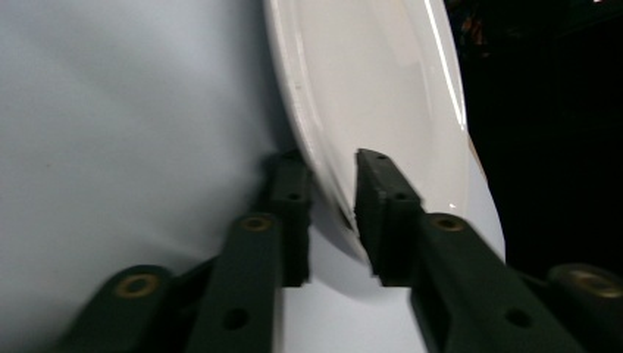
1. I'd like the distance from the camera to point (282,58). Use centimeters. Just the number.
8.9
2. In three-dimensional space, how far apart are point (282,58) and point (240,162) in centimeters? Just the number.
3.1
3. What depth would a depth sensor at the camera report for point (344,256) in centimeters? Just the number.
12.4
4. Is point (263,166) located more distant from the camera compared to point (448,125)?
no
5. How far does point (240,162) lie from the point of view of this shot in centimeters? Just the number.
9.0
6. distance camera point (353,138)
Use centimeters. Just the number.
12.8
